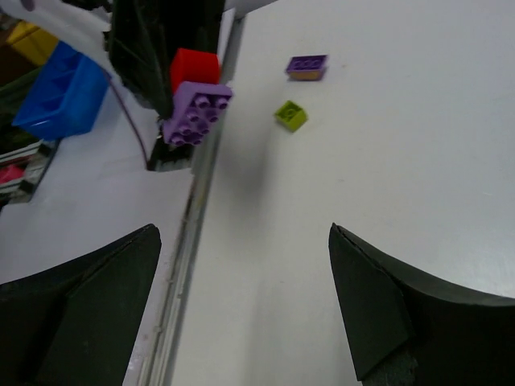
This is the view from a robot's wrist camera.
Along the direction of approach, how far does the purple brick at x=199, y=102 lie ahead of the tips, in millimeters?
I'd say 104 millimeters.

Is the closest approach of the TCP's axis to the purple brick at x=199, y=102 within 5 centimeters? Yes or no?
Yes.

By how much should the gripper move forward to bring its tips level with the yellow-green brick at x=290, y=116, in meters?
Close to 0.300 meters.

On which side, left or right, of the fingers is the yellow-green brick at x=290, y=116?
The answer is right.

